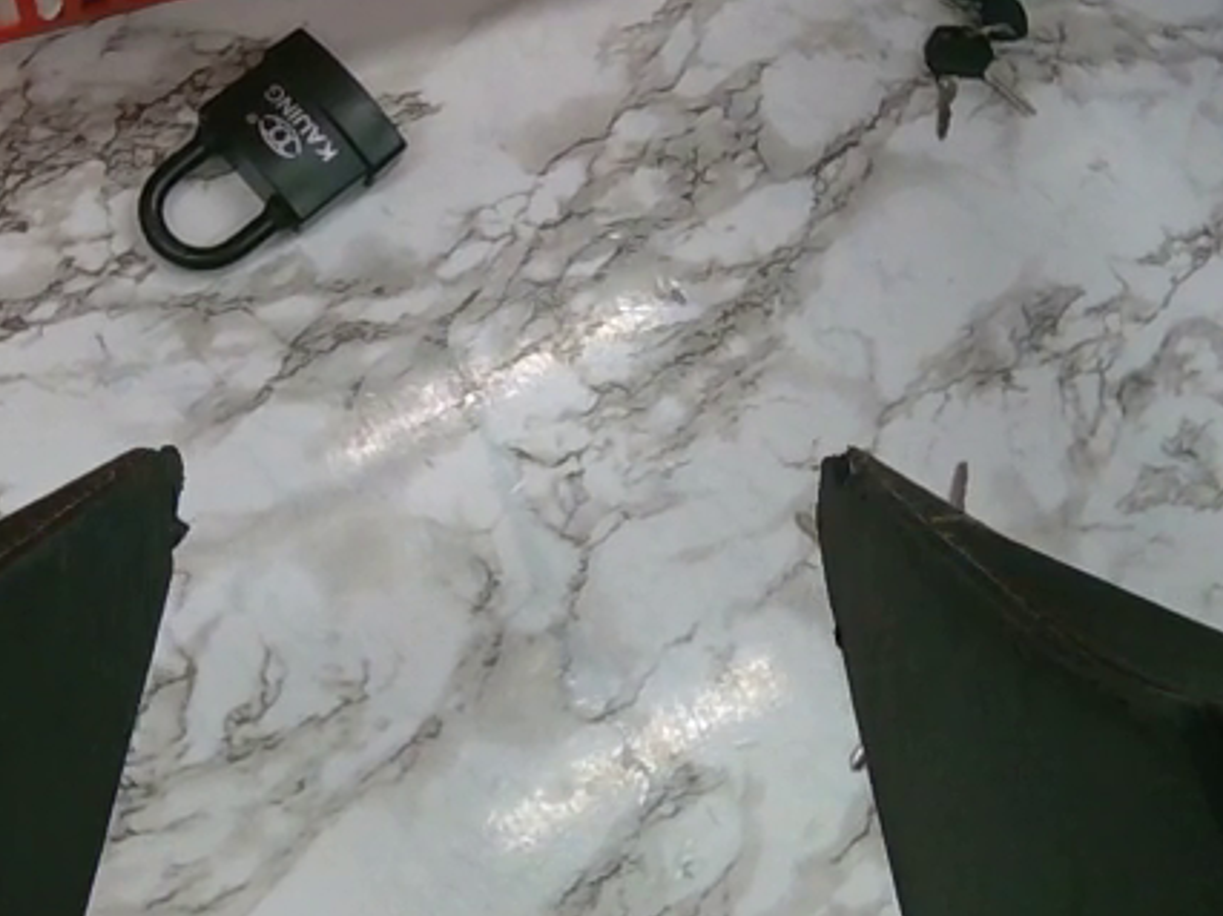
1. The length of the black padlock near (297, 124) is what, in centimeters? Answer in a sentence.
The actual length of the black padlock near (297, 124) is close to 8.8 centimeters.
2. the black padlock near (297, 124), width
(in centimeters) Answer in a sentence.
The real width of the black padlock near (297, 124) is roughly 5.2 centimeters.
